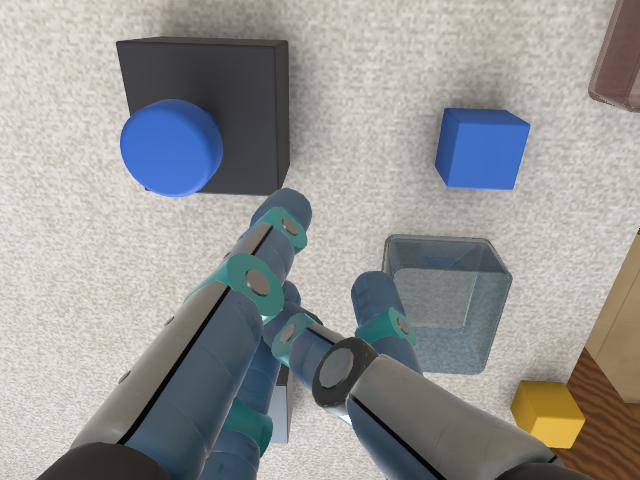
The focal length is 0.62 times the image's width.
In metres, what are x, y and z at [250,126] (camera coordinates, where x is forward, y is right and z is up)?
(0.269, -0.047, 0.076)

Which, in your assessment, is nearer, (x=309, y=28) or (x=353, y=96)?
(x=309, y=28)

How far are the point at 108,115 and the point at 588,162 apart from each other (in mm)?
408

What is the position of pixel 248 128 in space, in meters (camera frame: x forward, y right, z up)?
(0.270, -0.048, 0.075)

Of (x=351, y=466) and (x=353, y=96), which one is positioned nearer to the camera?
(x=353, y=96)

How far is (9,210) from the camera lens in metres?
0.391

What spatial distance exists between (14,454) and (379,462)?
2.487 feet

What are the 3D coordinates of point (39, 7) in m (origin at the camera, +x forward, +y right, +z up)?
(0.303, -0.212, 0.176)

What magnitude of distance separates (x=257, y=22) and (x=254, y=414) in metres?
0.287

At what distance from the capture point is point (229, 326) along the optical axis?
6.5cm

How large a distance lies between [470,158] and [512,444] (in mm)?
273

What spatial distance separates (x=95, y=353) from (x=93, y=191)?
217 mm

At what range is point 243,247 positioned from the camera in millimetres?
86

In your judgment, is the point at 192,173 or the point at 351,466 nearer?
the point at 192,173

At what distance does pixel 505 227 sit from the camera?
0.372 meters

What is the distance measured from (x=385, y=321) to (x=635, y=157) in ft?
1.114

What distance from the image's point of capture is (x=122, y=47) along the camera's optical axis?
0.249 m

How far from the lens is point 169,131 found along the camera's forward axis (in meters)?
0.205

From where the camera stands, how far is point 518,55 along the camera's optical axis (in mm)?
302

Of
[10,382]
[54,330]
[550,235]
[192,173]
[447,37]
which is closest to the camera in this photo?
[192,173]

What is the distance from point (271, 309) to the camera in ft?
0.253

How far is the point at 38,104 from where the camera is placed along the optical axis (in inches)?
13.35

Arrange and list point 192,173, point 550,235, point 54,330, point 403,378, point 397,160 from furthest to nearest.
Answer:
1. point 54,330
2. point 550,235
3. point 397,160
4. point 192,173
5. point 403,378
